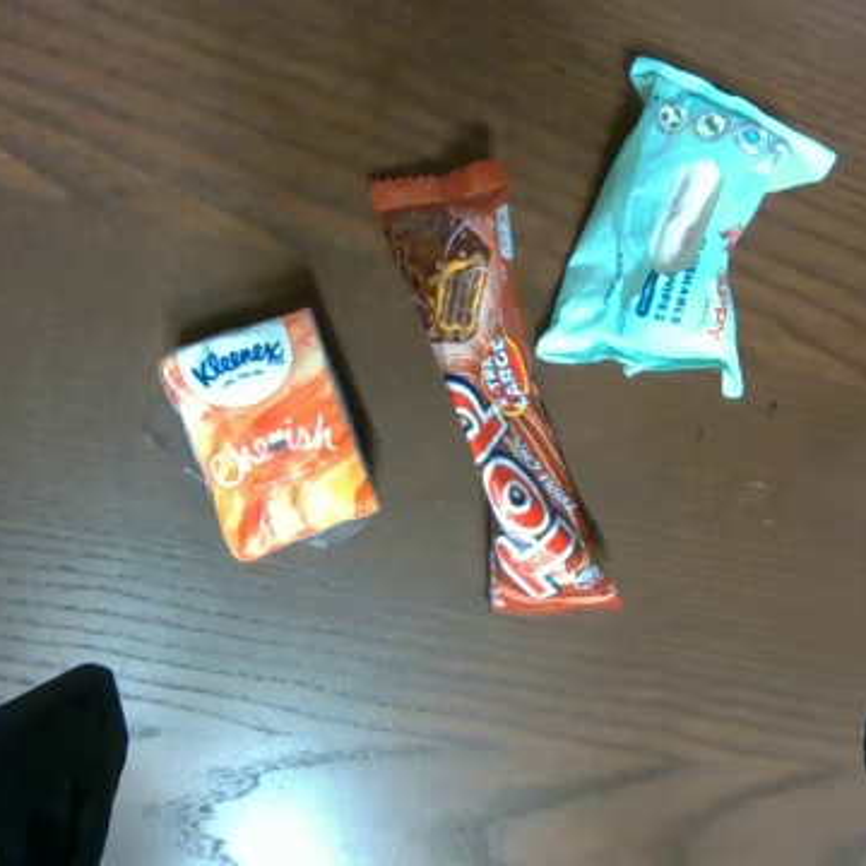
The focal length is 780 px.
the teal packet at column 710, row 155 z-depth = 28.3 cm
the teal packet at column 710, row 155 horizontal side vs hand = right
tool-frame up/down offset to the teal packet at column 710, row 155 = 3.9 cm up
